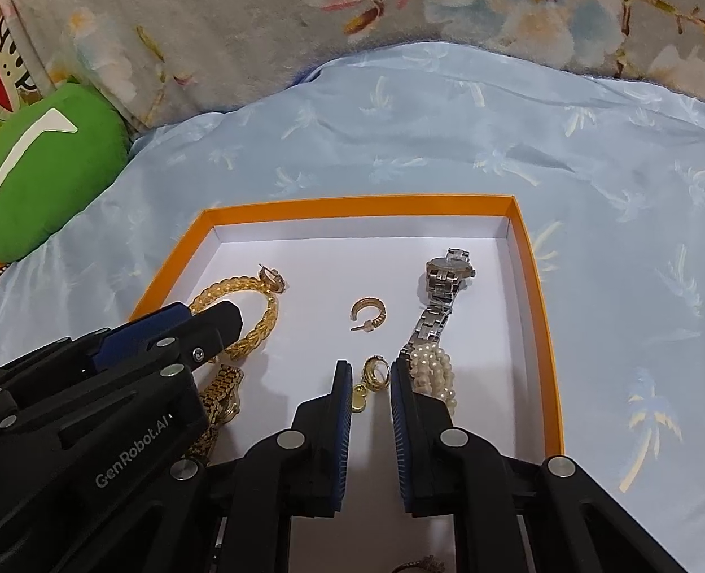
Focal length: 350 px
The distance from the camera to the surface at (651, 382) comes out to 11.7 cm.
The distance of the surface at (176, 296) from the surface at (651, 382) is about 27.4 cm.
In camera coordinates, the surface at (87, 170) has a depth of 39.4 cm.
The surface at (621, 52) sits 23.7 cm from the camera.
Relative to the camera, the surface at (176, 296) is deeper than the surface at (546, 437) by 10.3 cm.
